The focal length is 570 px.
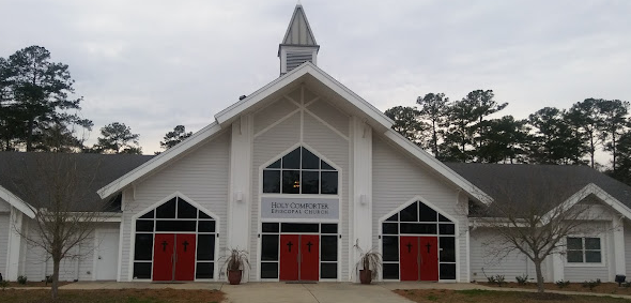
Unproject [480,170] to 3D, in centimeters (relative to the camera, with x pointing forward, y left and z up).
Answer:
(2660, -765, -89)

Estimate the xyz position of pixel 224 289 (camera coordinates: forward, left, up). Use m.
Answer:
(18.10, 2.89, -4.36)

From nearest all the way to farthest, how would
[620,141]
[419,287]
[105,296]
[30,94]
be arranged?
[105,296] < [419,287] < [30,94] < [620,141]

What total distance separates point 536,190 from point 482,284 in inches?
192

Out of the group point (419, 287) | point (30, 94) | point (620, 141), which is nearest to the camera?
point (419, 287)

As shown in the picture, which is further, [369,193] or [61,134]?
[369,193]

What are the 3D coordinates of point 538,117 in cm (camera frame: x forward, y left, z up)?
(5486, -2127, 326)

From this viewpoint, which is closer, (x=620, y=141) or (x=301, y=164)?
(x=301, y=164)

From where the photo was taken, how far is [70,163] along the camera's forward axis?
50.9 ft

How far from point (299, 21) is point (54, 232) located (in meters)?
15.7

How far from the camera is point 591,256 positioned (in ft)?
73.3

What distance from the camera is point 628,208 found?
22.2 metres

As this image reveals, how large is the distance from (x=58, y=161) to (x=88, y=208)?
4298 millimetres

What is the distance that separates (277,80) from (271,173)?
3.53 m

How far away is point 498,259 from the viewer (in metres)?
22.4

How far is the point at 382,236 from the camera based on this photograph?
69.8ft

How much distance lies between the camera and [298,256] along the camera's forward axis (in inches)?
819

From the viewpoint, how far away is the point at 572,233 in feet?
66.1

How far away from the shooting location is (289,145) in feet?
70.1

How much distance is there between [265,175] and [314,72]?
13.7 feet

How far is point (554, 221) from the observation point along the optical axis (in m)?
16.7

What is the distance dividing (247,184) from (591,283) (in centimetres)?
1271

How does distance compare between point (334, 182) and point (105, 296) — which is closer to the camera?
point (105, 296)
